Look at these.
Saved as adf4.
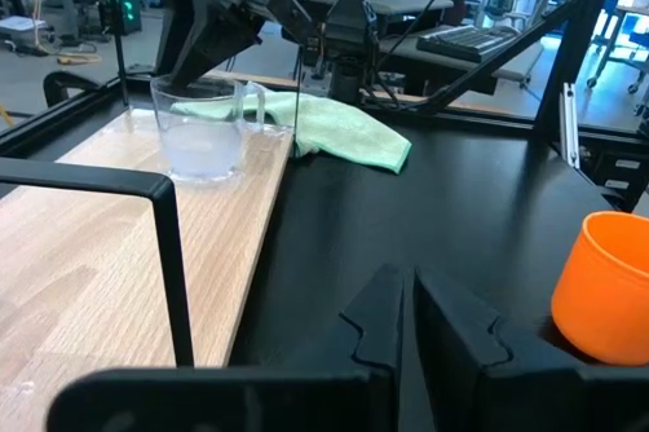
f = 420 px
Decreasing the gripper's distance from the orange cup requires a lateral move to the right.
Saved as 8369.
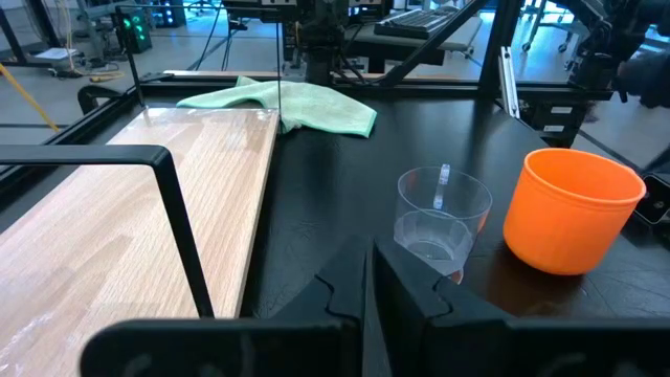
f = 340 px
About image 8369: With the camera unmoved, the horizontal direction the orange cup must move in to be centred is left.
